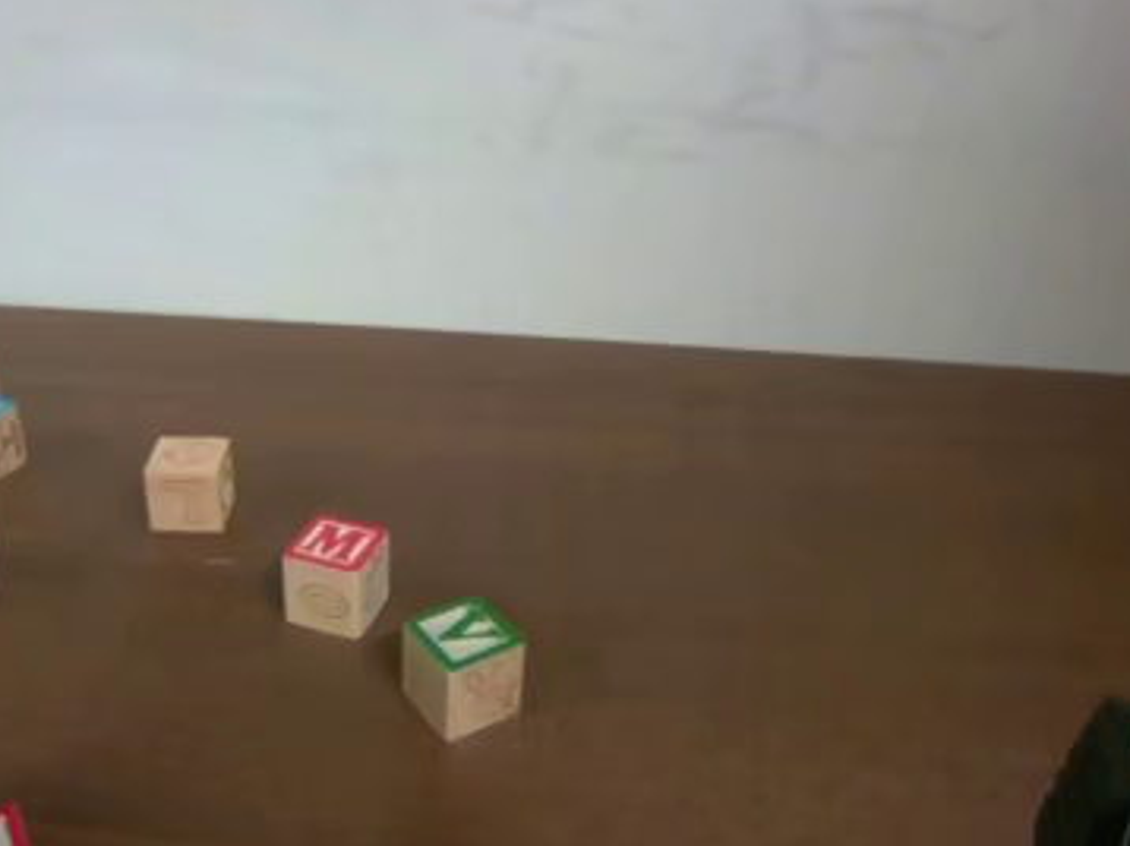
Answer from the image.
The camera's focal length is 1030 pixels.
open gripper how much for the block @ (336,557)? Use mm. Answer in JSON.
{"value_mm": 37}
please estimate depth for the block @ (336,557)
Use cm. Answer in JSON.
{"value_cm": 37.3}
